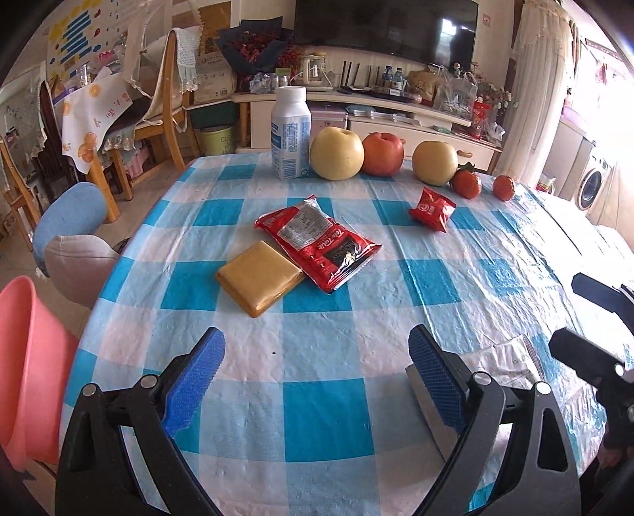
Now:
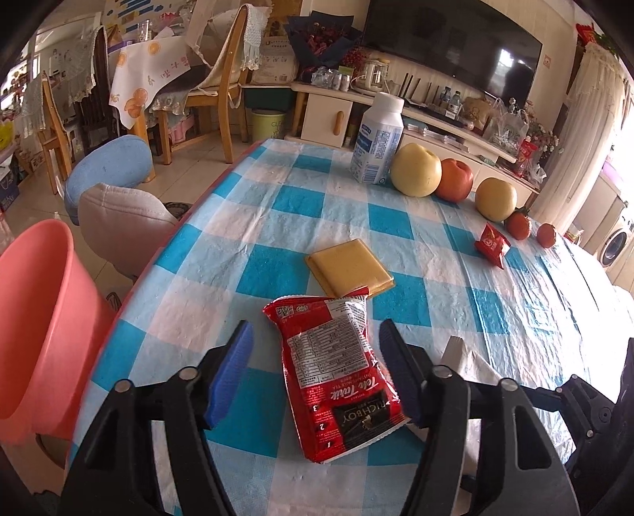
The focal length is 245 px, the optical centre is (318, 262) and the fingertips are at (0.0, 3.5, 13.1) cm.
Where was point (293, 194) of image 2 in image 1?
[213, 207]
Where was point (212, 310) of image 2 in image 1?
[143, 328]
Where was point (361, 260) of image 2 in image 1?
[266, 260]
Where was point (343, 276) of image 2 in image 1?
[249, 282]
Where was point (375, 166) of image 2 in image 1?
[292, 159]
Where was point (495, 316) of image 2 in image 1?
[439, 285]
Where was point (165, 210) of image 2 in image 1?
[109, 248]
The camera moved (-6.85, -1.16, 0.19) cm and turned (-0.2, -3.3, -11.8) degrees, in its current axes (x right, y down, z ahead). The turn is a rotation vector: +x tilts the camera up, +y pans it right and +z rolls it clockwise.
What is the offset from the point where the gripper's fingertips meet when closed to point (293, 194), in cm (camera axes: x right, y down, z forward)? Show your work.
Match in image 1: (213, 207)
Lens distortion: too large to triangulate
Depth ≈ 29.0 cm
Right of the camera ≈ -3.1 cm
Down from the camera ≈ -8.4 cm
Offset = (right, down, depth) - fingertips = (-3.1, -8.4, 29.0) - (0.0, 3.5, 13.1) = (-3.1, -11.9, 15.9) cm
Would the fingertips close on that exact spot? no
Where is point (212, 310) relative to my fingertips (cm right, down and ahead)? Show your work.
Match in image 1: (143, 328)
Lens distortion: too large to triangulate
Depth ≈ 17.0 cm
Right of the camera ≈ -8.0 cm
Down from the camera ≈ 3.6 cm
Offset = (right, down, depth) - fingertips = (-8.0, 3.6, 17.0) - (0.0, 3.5, 13.1) = (-8.0, 0.1, 3.9) cm
Would the fingertips close on that exact spot? no
